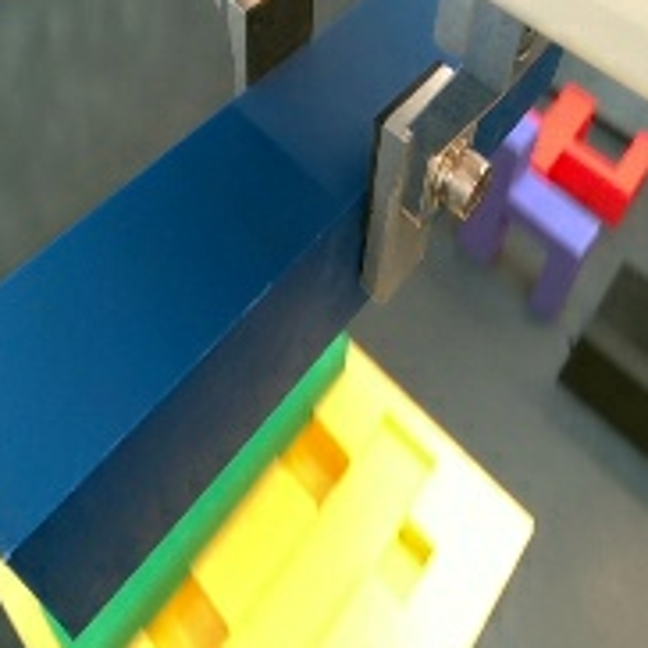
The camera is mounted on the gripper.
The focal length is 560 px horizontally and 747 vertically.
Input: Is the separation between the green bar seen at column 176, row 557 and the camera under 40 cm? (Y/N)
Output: Y
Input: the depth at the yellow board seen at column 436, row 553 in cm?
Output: 32
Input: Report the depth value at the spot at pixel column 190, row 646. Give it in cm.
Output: 32
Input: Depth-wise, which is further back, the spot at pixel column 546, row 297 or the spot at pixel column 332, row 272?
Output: spot at pixel column 546, row 297
